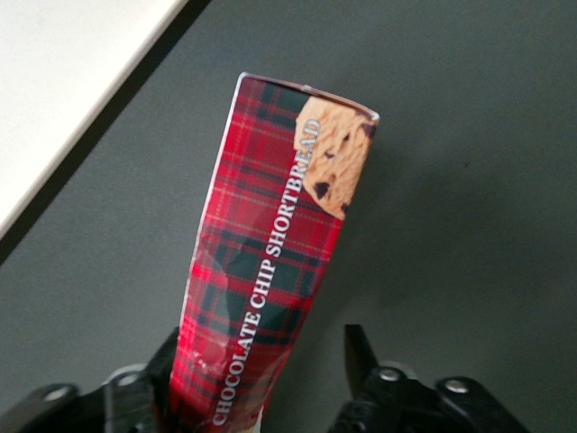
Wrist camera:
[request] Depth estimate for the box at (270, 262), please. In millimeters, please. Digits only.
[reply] 94
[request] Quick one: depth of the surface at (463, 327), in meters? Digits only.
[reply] 0.187
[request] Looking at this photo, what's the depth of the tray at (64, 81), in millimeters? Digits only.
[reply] 166
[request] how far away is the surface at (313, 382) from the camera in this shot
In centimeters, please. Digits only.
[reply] 19.2
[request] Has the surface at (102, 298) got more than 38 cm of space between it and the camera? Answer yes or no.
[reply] No
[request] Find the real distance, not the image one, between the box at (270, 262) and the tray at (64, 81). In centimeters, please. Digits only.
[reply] 14.8
